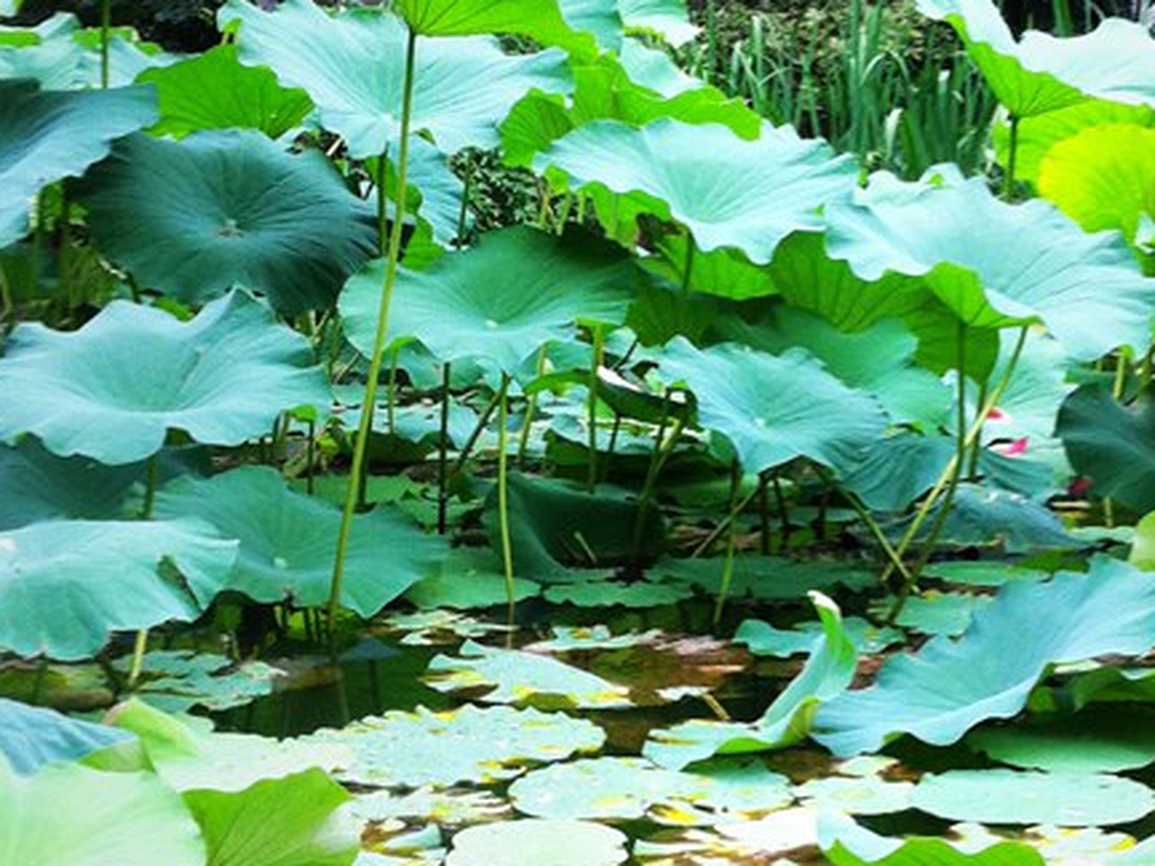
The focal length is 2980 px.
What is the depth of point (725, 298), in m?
4.378
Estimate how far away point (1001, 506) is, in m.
4.669
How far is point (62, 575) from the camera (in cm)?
355.4
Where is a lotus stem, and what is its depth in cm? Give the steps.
Pixel: (378, 348)
Edges: (332, 640), (410, 25)
Size in the image = sqrt((410 - 332)**2 + (640 - 25)**2) = 620 px
Physical size ~ 85.2 cm
Depth = focal length * physical size / size in the image = 2980 * 85.2 / 620 = 409.5 cm
